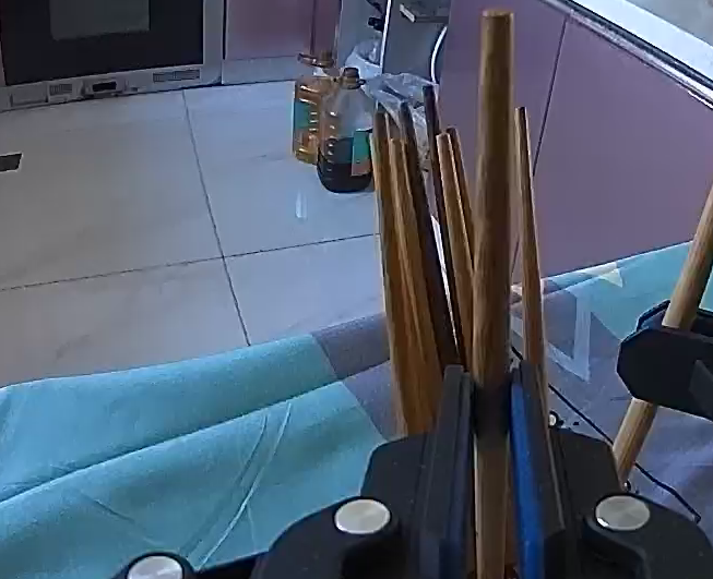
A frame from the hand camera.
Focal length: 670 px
Which is closer: the spot at <399, 489>, the spot at <364, 216>? spot at <399, 489>
Please give distance of the spot at <571, 152> from the spot at <364, 216>. Give it in inches. Just the number. 32.2
How far are the spot at <559, 359> and the spot at <399, 489> from each other (inches)? Just the number. 13.4
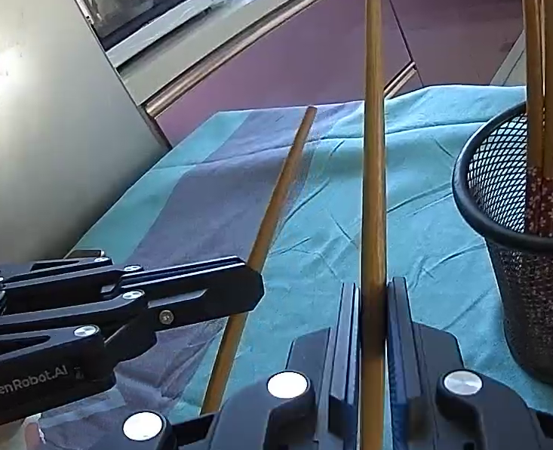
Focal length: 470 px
Which is closer: the spot at <167, 18>, the spot at <87, 277>? spot at <87, 277>
Please give distance of the spot at <548, 0> from the spot at <167, 18>. Give it in inches. Just the number. 35.7
How far are the spot at <87, 214> and the spot at <510, 245> from each other (inches)? Just the number. 21.7
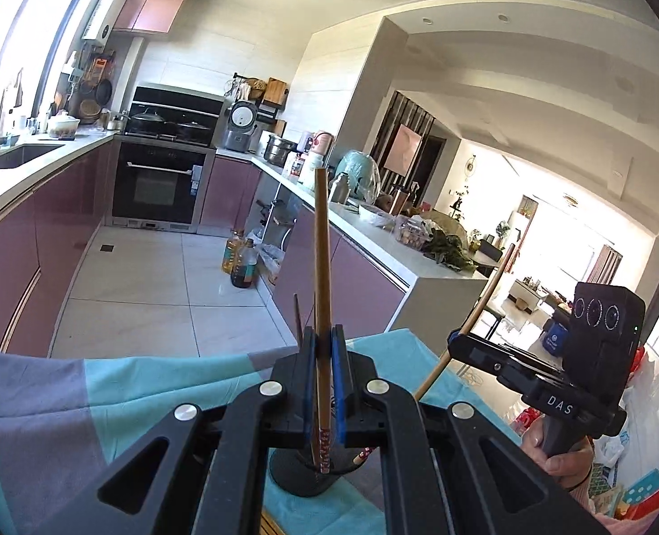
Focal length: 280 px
Which is closer: the spot at <152, 119>, the spot at <282, 129>? spot at <152, 119>
Please give distance of the spot at <369, 105> from the spot at <443, 44>. Give it in inches. Just the number. 41.7
How far are the spot at <428, 419> and the spot at <152, 119> from each other (inches)? Just the number. 100.1
